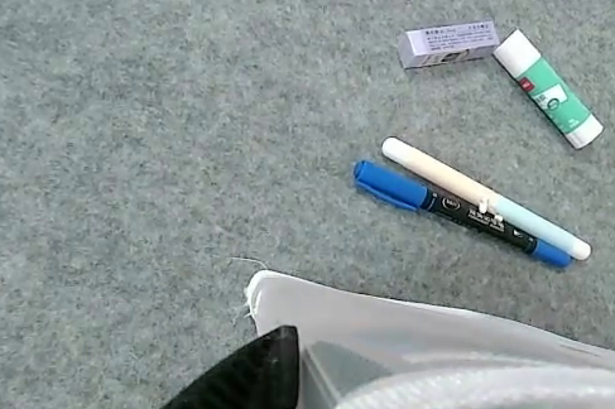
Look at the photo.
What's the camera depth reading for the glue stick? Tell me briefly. 0.314 meters.
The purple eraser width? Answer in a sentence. It's about 0.019 meters across.
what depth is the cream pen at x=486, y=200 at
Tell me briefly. Roughly 0.298 meters from the viewpoint.
